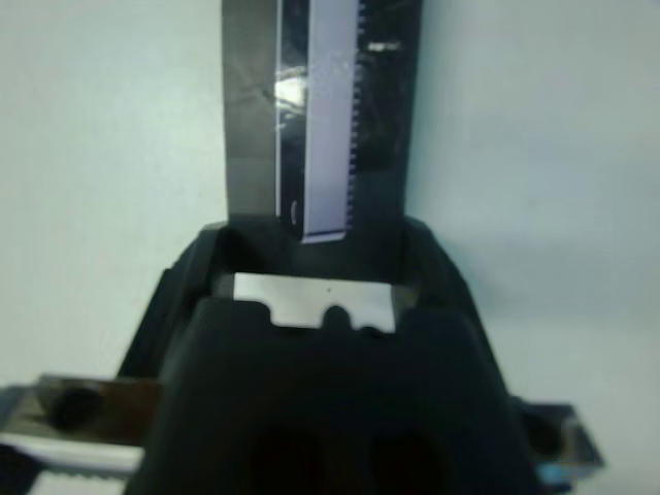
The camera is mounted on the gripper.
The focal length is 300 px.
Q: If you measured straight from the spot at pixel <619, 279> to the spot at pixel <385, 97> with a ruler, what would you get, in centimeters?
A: 11.5 centimeters.
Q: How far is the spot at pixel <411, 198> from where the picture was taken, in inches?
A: 4.7 inches.
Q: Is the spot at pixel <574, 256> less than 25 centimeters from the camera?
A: Yes.
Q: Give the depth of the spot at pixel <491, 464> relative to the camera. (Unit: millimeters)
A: 39 millimeters.
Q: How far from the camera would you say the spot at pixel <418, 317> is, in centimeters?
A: 5.9 centimeters.
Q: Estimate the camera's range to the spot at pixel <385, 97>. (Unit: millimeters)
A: 89 millimeters.
